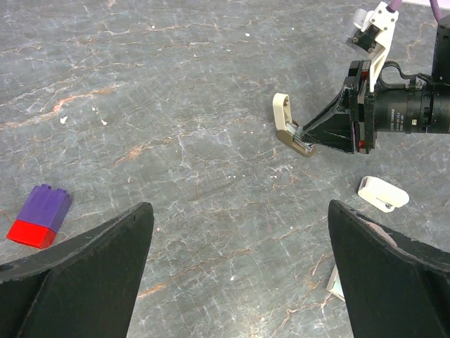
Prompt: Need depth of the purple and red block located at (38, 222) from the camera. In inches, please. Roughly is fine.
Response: About 12 inches from the camera.

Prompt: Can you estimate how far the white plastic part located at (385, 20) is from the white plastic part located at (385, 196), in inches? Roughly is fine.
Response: My estimate is 10 inches.

